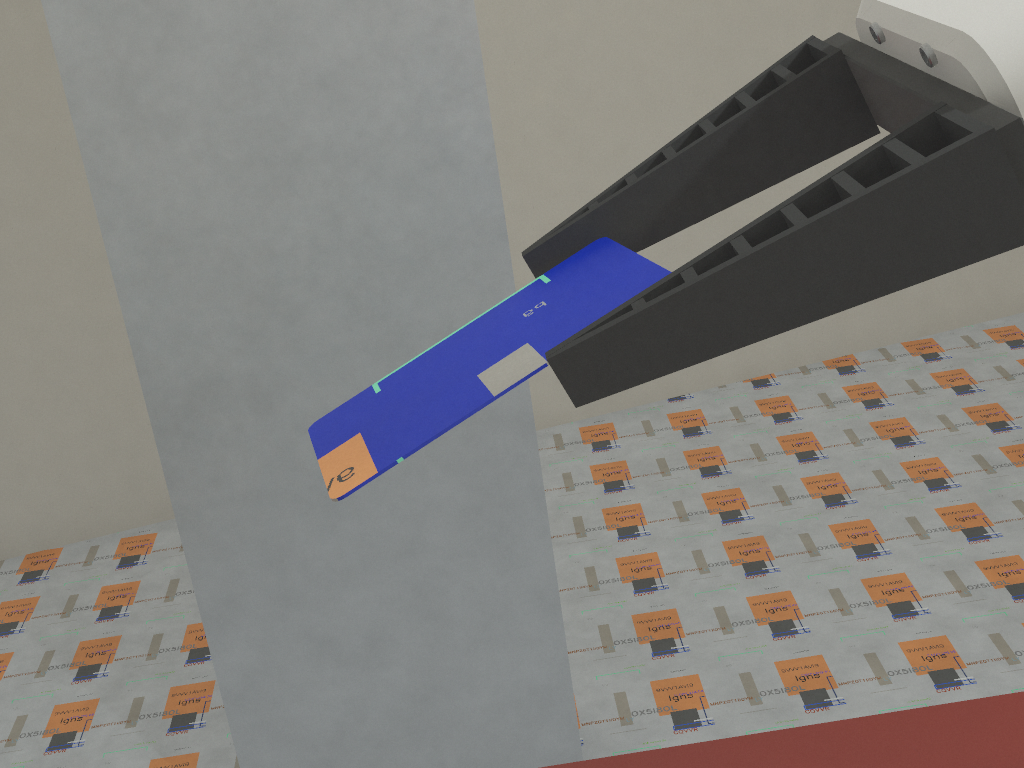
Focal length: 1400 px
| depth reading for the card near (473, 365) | 1 ft |
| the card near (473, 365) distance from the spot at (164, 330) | 4 ft |
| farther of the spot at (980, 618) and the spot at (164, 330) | The spot at (980, 618) |
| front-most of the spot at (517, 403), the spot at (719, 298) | The spot at (719, 298) |
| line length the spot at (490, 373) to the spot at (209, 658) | 7 ft |
